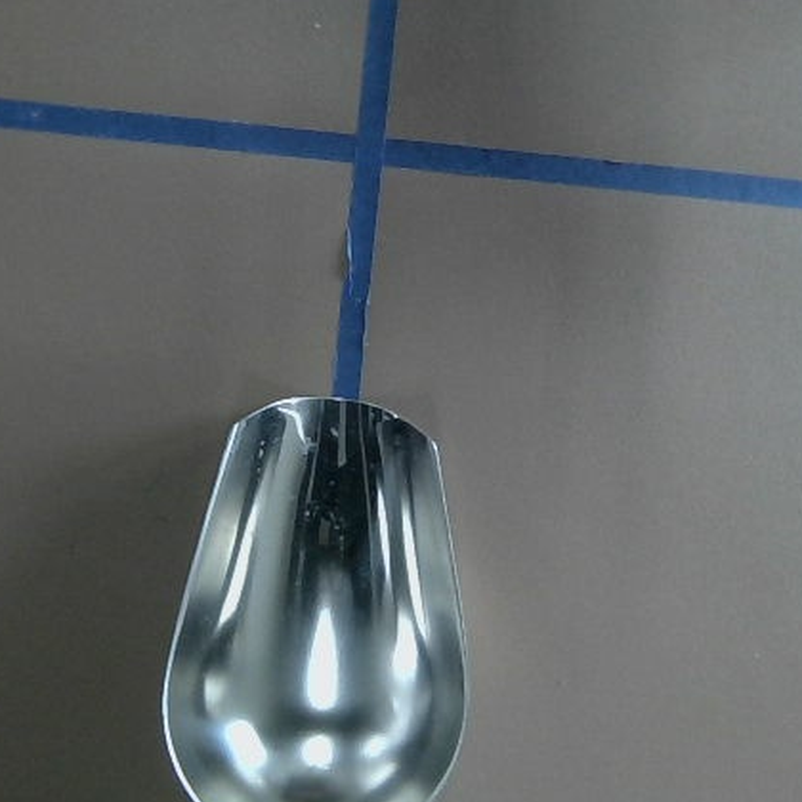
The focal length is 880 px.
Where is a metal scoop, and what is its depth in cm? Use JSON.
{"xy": [314, 696], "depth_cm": 29.5}
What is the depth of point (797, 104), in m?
0.32
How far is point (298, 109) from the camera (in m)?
0.32
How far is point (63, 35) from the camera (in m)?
0.31
